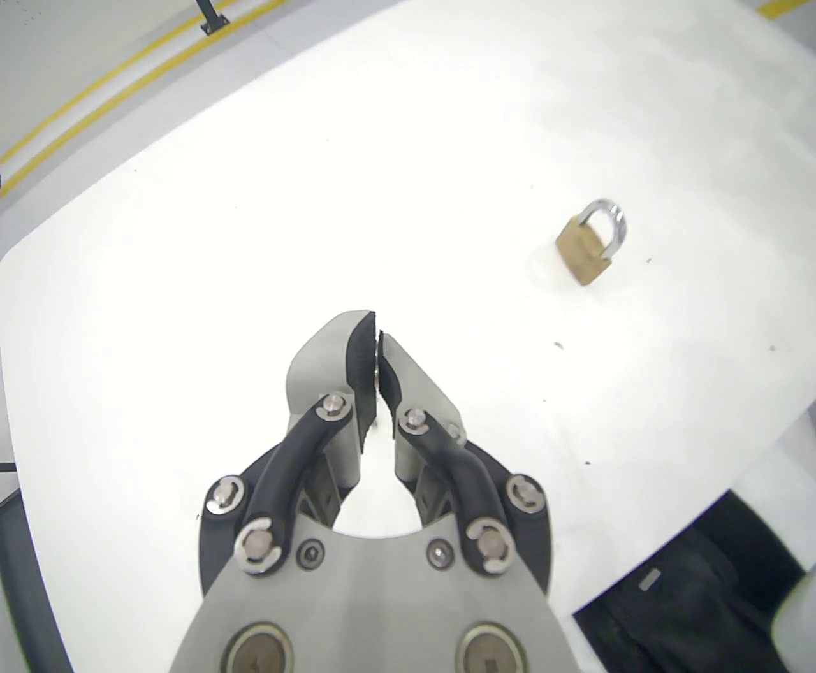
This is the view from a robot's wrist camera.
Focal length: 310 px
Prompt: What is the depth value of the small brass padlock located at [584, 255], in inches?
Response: around 8.6 in

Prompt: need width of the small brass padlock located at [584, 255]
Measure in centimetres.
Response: around 3.9 cm

